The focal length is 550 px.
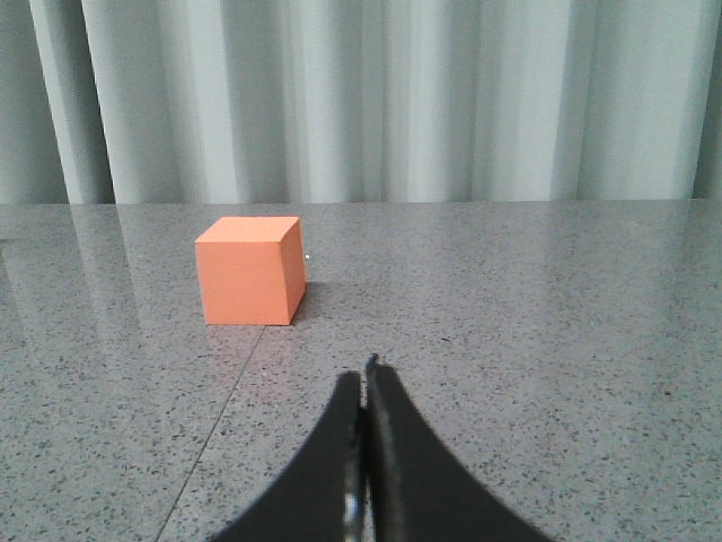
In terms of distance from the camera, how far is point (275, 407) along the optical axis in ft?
0.973

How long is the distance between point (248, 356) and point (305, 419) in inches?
3.03

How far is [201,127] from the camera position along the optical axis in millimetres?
699

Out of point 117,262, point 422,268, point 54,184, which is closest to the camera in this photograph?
point 422,268

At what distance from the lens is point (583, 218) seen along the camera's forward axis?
611 mm

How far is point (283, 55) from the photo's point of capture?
681 mm

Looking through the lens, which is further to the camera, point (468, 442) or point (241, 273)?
point (241, 273)

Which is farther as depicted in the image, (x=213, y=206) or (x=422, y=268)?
(x=213, y=206)

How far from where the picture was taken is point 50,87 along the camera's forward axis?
0.683 meters

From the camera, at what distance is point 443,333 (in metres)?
0.368

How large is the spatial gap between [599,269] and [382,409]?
425mm

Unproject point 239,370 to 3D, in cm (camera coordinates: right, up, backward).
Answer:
(-7.0, -6.7, -33.2)

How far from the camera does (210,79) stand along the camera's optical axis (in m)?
0.666

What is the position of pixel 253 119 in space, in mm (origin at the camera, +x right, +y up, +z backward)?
(-129, 172, -691)

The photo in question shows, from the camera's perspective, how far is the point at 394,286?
444mm

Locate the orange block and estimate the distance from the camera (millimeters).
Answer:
[251,270], 376 millimeters

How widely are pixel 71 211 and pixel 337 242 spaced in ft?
1.188

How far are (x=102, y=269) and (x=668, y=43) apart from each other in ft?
2.111
